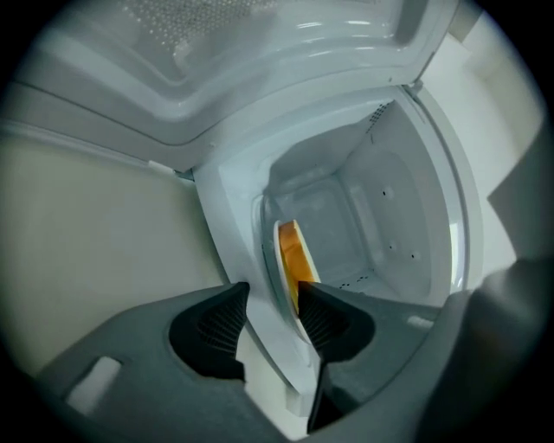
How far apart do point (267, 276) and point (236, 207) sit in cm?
6.9

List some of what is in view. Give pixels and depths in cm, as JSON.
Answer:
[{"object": "food", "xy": [295, 258], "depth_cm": 12.7}]

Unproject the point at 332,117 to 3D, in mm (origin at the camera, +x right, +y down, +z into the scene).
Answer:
(50, -91, 92)

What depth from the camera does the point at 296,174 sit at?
28.3 cm

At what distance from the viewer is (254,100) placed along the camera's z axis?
0.065 m

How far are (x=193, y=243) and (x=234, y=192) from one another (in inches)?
2.43

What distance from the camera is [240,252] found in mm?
106

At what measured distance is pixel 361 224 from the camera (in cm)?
29.3

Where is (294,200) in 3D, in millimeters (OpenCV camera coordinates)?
(50, -55, 353)

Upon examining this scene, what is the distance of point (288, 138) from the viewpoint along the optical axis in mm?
111

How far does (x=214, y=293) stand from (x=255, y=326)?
2.76 inches

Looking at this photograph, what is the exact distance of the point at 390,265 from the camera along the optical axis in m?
0.215

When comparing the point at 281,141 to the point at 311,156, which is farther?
the point at 311,156

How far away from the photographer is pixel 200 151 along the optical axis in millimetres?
87

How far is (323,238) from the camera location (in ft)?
1.120

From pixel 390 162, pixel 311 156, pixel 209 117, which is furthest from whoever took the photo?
pixel 311 156

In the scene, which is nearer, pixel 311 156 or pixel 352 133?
pixel 352 133

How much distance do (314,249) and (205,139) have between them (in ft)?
1.106
